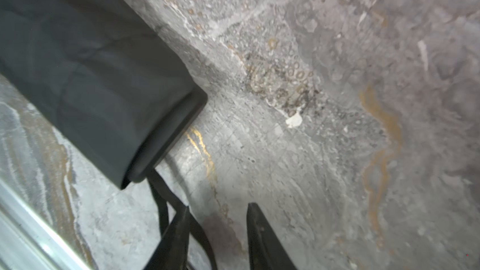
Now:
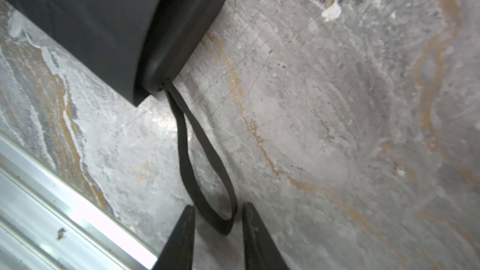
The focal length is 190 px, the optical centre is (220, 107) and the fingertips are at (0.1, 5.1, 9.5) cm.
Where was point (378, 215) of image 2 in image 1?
out of view
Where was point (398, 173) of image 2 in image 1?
[351, 266]
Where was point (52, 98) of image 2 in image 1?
[56, 163]
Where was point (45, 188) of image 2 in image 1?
[42, 240]
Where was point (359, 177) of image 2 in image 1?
[316, 265]
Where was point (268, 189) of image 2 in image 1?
[236, 266]
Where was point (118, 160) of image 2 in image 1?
[107, 224]
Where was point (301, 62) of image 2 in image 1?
[267, 159]
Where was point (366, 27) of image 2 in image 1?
[323, 137]
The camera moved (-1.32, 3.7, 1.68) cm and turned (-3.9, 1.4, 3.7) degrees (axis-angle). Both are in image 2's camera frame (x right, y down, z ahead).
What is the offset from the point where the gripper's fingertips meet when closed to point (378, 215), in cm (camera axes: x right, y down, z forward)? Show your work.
Same point in image 1: out of view, so can't triangulate
Depth ≈ 9.1 cm
Right of the camera ≈ 7.6 cm
Down from the camera ≈ 4.8 cm
From the fingertips = (right, down, depth) − fingertips = (7.6, 4.8, 9.1) − (0.1, 5.1, 9.5) = (7.5, -0.3, -0.4) cm
If I closed now, would that point be between the fingertips? no
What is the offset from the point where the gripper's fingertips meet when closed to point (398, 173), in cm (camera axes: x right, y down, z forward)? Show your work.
Same point in image 1: (351, 266)
Lens distortion: small, but non-square pixels can throw off triangulation
Depth ≈ 8.8 cm
Right of the camera ≈ 8.3 cm
Down from the camera ≈ 2.9 cm
From the fingertips = (right, down, depth) − fingertips = (8.3, 2.9, 8.8) − (0.1, 5.1, 9.5) = (8.2, -2.2, -0.7) cm
If I closed now, would that point be between the fingertips? no
